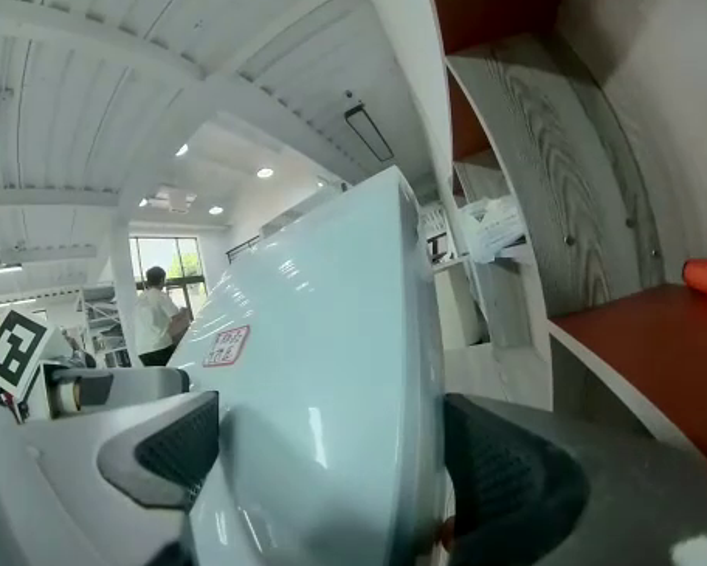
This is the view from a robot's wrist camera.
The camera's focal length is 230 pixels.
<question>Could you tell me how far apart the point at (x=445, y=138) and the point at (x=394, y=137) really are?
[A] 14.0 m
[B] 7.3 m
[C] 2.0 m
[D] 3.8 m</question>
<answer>C</answer>
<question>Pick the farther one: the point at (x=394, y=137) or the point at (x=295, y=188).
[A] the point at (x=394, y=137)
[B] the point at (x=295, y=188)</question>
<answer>B</answer>
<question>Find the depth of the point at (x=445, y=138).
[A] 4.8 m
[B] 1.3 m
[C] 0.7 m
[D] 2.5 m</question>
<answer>B</answer>
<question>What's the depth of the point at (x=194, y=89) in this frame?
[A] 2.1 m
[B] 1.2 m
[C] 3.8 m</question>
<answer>B</answer>
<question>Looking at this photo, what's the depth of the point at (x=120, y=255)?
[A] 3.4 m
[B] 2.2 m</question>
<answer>B</answer>
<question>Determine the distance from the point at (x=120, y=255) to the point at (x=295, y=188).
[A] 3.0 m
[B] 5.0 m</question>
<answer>B</answer>
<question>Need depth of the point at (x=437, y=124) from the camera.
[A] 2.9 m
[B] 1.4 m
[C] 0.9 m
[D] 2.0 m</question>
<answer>B</answer>
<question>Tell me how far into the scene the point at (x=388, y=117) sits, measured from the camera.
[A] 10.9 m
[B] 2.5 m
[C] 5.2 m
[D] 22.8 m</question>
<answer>B</answer>
